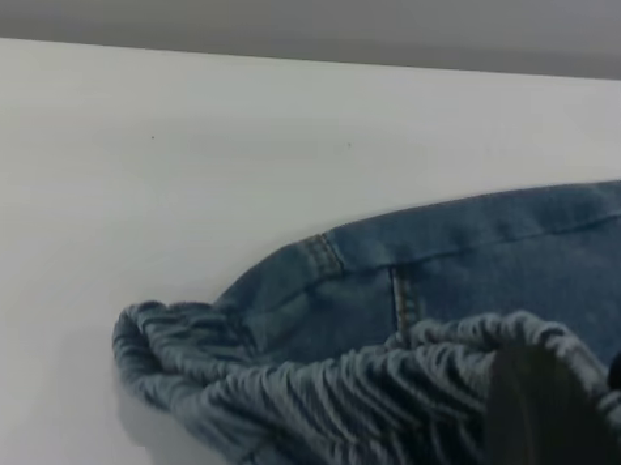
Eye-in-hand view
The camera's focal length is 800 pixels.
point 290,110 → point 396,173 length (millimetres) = 62
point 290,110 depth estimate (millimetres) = 397
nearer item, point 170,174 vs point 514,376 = point 514,376
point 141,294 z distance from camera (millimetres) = 334
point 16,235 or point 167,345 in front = point 167,345
